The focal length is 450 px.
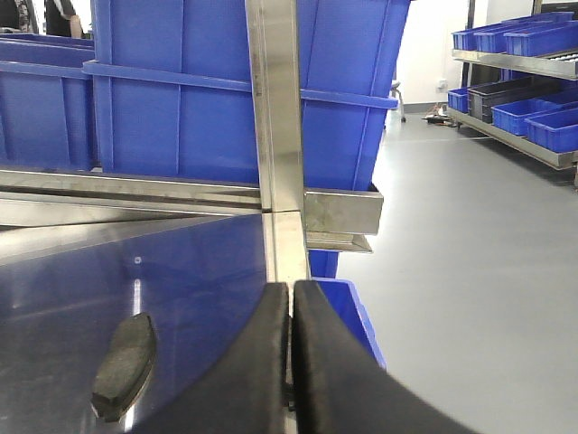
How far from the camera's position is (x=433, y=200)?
2.886m

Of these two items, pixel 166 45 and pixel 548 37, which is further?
pixel 548 37

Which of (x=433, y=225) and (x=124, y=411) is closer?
(x=124, y=411)

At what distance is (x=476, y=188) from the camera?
3028mm

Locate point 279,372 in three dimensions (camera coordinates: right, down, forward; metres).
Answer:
(-0.002, 0.030, 0.079)

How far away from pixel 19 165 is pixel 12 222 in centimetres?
9.0

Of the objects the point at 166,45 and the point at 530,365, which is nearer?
the point at 166,45

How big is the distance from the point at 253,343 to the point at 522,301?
6.620ft

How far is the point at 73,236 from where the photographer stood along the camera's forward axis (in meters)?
0.598

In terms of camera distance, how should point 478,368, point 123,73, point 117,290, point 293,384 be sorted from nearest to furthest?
point 293,384, point 117,290, point 123,73, point 478,368

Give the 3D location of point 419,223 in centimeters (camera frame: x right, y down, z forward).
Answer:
(75.1, 12.2, 256.8)

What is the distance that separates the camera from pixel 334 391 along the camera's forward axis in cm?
6.8

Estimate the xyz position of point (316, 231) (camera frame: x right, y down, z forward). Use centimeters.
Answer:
(4.5, 4.7, 72.5)

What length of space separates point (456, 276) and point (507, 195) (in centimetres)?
113.6

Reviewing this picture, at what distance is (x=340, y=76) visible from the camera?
68.0 centimetres

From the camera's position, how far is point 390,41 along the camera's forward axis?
2.197 feet

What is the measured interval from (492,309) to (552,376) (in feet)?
1.217

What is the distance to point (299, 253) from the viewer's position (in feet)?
1.726

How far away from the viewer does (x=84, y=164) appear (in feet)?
2.451

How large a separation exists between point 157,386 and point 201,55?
18.76 inches

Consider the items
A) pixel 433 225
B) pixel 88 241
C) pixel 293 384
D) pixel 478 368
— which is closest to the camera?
pixel 293 384

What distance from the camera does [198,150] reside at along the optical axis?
710 millimetres

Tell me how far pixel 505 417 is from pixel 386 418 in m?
1.508
